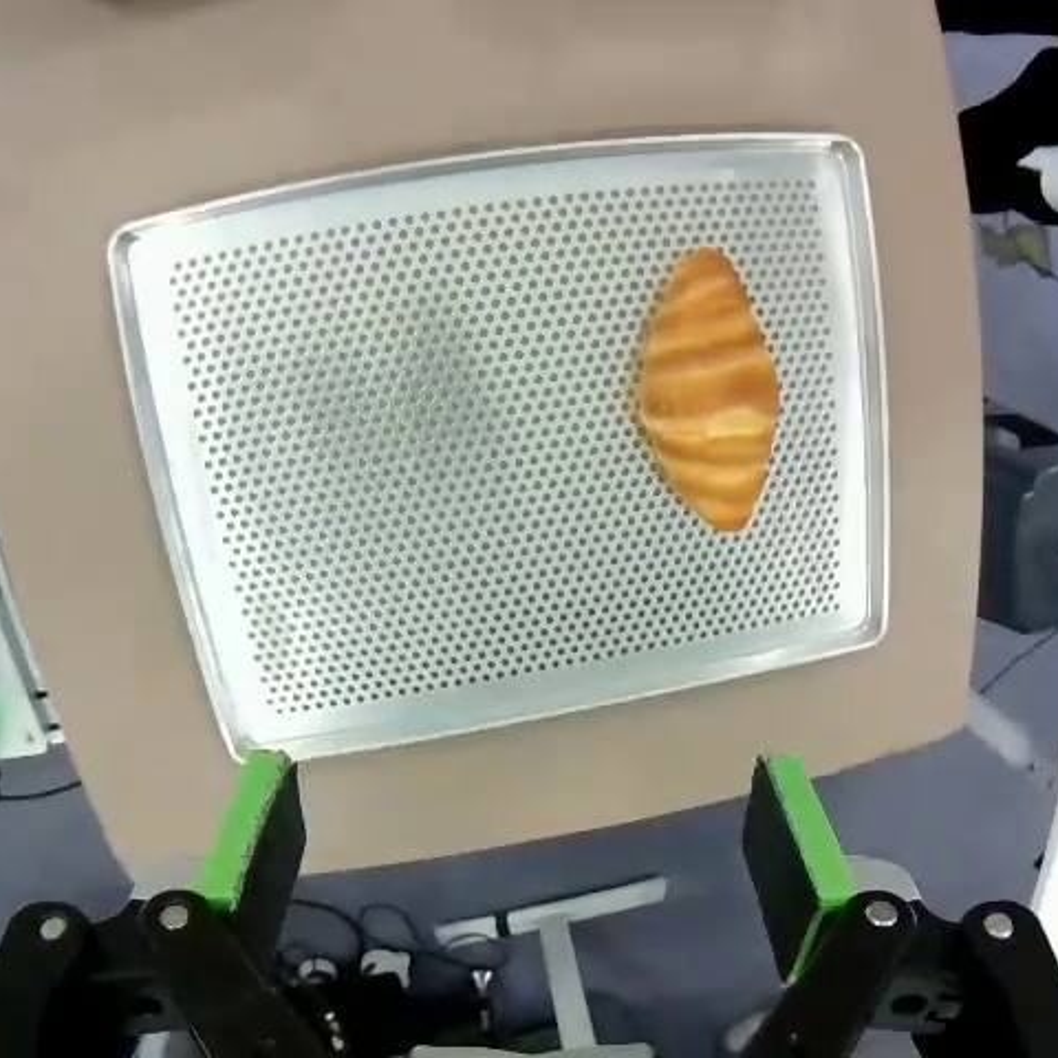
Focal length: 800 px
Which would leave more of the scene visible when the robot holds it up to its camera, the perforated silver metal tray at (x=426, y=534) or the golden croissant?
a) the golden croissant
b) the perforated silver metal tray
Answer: a
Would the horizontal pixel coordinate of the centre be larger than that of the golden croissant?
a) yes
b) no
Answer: b
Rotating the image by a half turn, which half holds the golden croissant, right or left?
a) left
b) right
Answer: a
